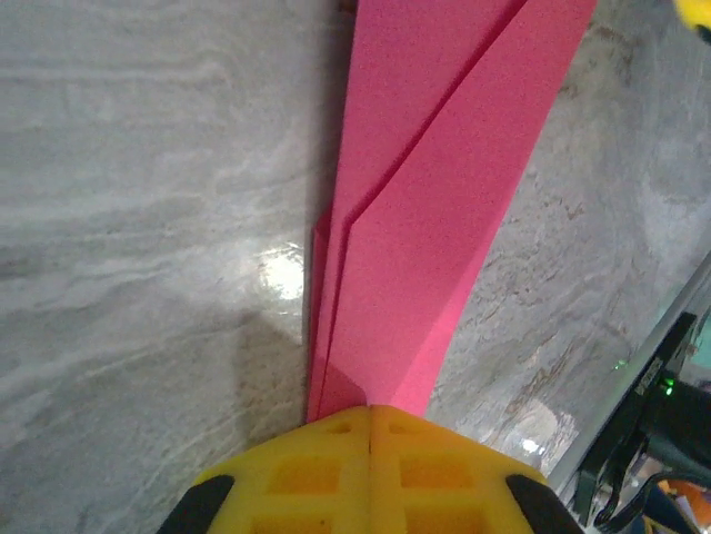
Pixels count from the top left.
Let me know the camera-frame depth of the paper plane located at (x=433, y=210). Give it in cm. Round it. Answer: ~9 cm
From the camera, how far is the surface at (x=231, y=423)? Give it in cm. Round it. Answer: ~7 cm
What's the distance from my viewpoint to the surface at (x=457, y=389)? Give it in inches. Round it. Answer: ~5 in
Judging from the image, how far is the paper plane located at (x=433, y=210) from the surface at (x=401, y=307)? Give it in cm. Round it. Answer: ~2 cm
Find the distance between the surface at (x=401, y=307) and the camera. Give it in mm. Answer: ~90 mm
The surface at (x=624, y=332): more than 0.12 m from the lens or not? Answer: yes
